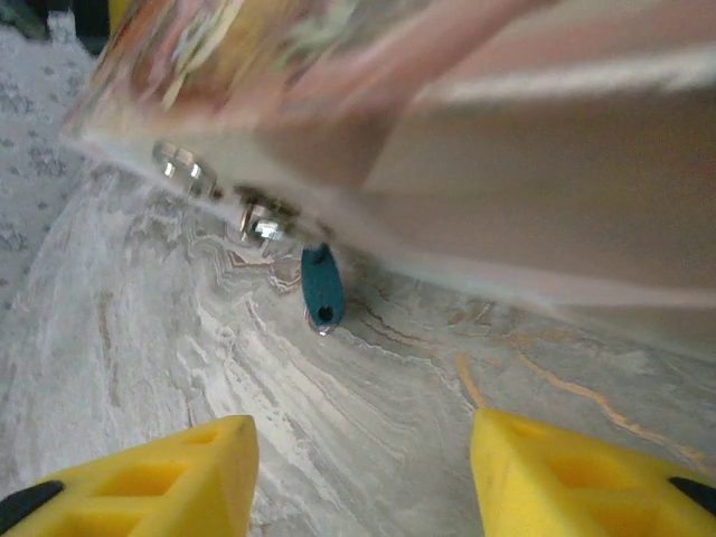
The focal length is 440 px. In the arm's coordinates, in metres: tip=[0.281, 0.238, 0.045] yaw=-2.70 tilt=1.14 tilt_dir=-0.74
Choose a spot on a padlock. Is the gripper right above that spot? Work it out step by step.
Padlock: at (322, 289)
Where the gripper would land: (440, 451)
Error right in the image ≈ -0.022 m
Error up in the image ≈ 0.047 m
Image right, in the arm's axes = (cos(yaw), sin(yaw)) = (cos(-2.70), sin(-2.70)) = (-0.904, -0.427)
Image up, in the arm's axes = (-sin(yaw), cos(yaw)) = (0.427, -0.904)
Move = error right × image right + error up × image up = -0.022 × (-0.904, -0.427) + 0.047 × (0.427, -0.904) = (0.040, -0.033) m
Target = tip + move = (0.281, 0.238) + (0.040, -0.033) = (0.321, 0.205) m
Distance to move = √(0.040² + (-0.033)²) = 0.052 m
Lined up (within 0.02 m)? 0.052 ≥ 0.02, so no
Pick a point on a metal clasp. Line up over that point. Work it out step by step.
Metal clasp: at (260, 225)
Where the gripper would land: (440, 451)
Error right in the image ≈ -0.010 m
Error up in the image ≈ 0.045 m
Image right, in the arm's axes = (cos(yaw), sin(yaw)) = (cos(-2.70), sin(-2.70)) = (-0.904, -0.427)
Image up, in the arm's axes = (-sin(yaw), cos(yaw)) = (0.427, -0.904)
Move = error right × image right + error up × image up = -0.010 × (-0.904, -0.427) + 0.045 × (0.427, -0.904) = (0.028, -0.036) m
Target = tip + move = (0.281, 0.238) + (0.028, -0.036) = (0.309, 0.202) m
Distance to move = √(0.028² + (-0.036)²) = 0.046 m
Lined up before the move (within 0.02 m)? 0.046 ≥ 0.02, so no
